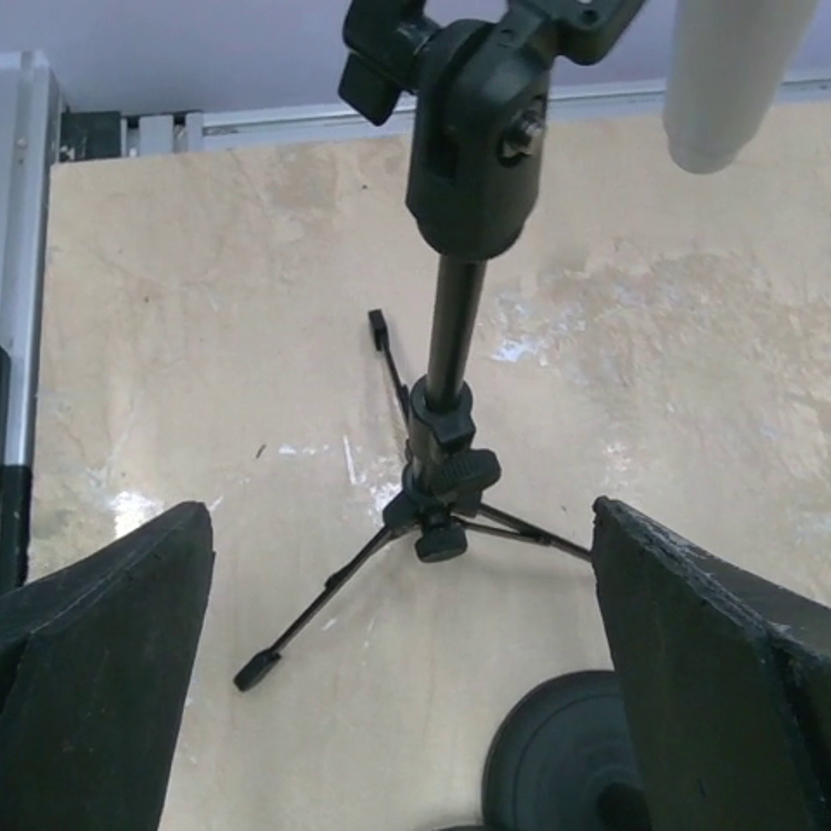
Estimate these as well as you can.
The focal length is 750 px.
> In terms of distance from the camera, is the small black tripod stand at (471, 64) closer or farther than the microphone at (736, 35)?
closer
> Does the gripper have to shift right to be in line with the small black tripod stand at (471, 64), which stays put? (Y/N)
Y
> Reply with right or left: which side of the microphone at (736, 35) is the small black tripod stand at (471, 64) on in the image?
left
